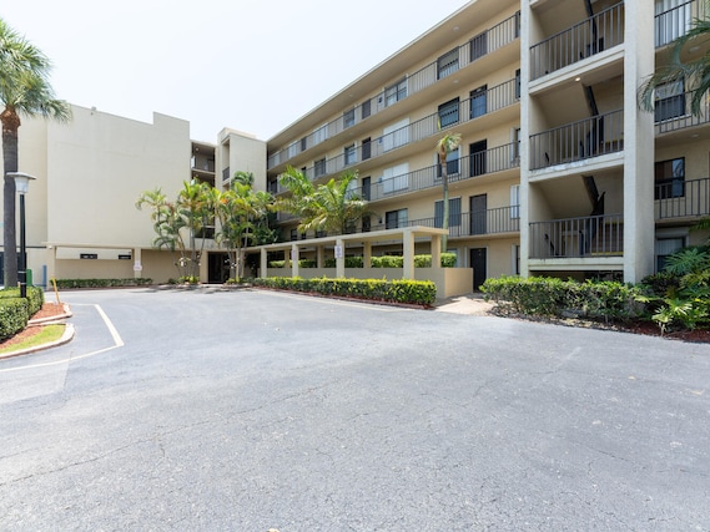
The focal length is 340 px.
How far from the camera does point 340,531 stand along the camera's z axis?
2.19m

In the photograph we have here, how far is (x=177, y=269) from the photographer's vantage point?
32903 mm

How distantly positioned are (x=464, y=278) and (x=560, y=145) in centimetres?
684

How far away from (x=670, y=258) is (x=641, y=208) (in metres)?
1.89

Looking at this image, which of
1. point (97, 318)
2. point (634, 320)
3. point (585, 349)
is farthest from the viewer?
point (97, 318)

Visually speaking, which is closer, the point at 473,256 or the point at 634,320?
the point at 634,320

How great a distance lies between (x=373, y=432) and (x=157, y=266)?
3436 cm

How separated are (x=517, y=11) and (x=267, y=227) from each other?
23214 millimetres

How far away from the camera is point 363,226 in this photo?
24.7 meters

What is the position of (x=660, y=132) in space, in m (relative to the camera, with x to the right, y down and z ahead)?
(10.61, -4.63, 11.45)

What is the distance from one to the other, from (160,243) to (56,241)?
7.07m

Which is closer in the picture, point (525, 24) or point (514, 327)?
point (514, 327)

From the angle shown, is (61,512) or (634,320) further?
(634,320)

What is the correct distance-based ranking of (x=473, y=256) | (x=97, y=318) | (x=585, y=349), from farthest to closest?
(x=473, y=256) > (x=97, y=318) > (x=585, y=349)

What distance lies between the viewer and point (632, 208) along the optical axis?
9722mm

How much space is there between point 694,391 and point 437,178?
16.7m

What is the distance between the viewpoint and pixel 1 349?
738 centimetres

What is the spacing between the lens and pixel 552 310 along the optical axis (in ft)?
33.6

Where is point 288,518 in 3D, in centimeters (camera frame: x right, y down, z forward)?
(-44, 169, 232)

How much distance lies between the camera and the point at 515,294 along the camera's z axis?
1103 centimetres

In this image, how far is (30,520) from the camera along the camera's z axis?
2402 mm

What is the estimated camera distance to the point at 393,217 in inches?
897

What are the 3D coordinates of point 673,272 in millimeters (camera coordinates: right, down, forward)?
(8664, 166, 8970)
